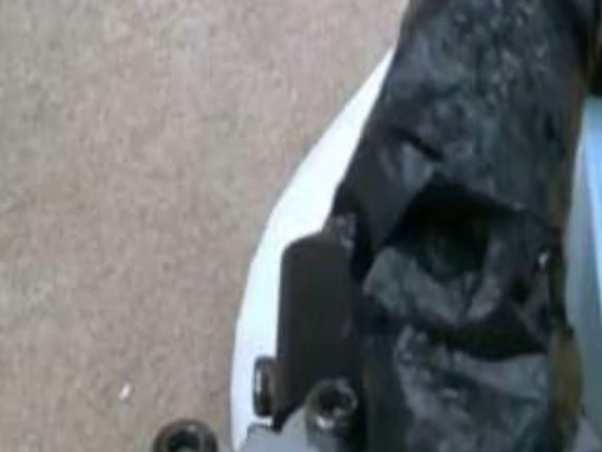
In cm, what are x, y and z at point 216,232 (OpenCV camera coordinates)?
(-5.5, 0.3, 51.4)

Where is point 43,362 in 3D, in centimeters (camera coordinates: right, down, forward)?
(-14.9, 5.9, 45.0)

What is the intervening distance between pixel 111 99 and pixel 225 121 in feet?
0.260

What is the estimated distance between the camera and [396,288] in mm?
99

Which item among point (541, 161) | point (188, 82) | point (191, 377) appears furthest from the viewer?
point (188, 82)

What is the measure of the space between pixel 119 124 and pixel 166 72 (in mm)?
49

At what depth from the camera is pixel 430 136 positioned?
0.103 meters

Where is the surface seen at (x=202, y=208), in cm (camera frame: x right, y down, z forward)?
(-6.5, -0.9, 51.7)

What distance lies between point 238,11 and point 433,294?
20.20 inches

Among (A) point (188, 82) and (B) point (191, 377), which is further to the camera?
(A) point (188, 82)

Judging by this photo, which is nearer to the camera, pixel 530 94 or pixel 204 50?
pixel 530 94

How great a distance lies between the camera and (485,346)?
3.65 inches

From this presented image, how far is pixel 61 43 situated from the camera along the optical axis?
0.533m

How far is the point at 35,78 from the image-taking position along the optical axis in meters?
0.516

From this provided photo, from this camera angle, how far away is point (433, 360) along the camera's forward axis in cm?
9.3

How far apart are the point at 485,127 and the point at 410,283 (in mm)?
19

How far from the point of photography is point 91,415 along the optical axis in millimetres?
446

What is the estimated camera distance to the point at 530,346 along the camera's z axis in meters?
0.092

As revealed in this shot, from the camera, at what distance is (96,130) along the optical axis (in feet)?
1.690

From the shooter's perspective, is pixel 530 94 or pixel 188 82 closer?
pixel 530 94

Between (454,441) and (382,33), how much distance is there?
0.559 m

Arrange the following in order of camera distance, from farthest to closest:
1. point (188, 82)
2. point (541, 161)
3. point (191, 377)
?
1. point (188, 82)
2. point (191, 377)
3. point (541, 161)
